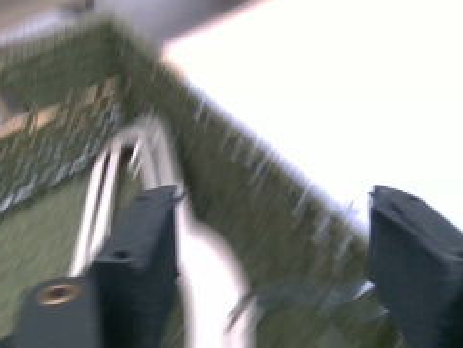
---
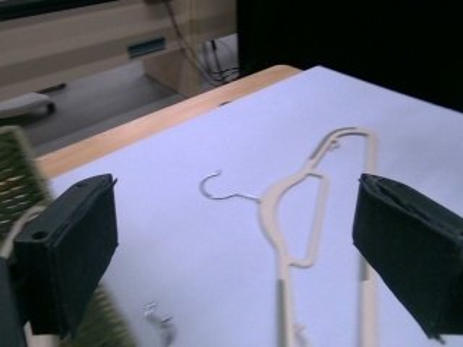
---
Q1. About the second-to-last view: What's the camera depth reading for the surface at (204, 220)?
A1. 32.1 centimetres

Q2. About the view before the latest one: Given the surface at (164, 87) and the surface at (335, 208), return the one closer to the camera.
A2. The surface at (335, 208)

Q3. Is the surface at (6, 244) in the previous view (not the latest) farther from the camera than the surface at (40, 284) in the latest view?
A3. Yes

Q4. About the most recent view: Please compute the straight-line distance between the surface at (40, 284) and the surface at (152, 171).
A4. 37.6 centimetres

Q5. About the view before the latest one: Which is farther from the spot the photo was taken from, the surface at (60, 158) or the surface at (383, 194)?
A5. The surface at (60, 158)

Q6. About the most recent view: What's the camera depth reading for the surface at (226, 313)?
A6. 28.2 centimetres

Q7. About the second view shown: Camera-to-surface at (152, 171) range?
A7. 43.0 centimetres

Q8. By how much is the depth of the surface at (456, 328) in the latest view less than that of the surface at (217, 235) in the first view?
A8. 24.0 centimetres

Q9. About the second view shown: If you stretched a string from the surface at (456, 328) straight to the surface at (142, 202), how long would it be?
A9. 35.1 centimetres

